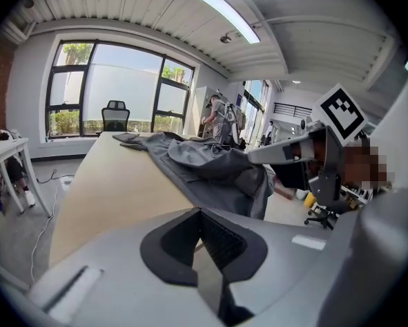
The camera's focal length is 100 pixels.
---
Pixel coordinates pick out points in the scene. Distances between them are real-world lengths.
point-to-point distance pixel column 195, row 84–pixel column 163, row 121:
1.33 metres.
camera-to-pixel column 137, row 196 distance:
0.18 metres.
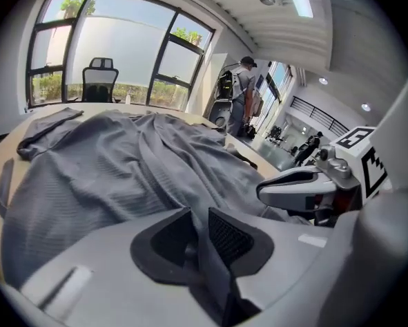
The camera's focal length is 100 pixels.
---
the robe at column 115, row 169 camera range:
0.13 metres.
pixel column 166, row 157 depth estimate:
0.19 metres.
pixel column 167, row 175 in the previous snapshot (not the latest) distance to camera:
0.28 metres.
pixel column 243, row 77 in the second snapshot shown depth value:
1.09 metres.
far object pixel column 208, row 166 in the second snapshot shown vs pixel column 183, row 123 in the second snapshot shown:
Pixel column 183, row 123 in the second snapshot shown.
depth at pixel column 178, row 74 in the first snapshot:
2.22 metres.
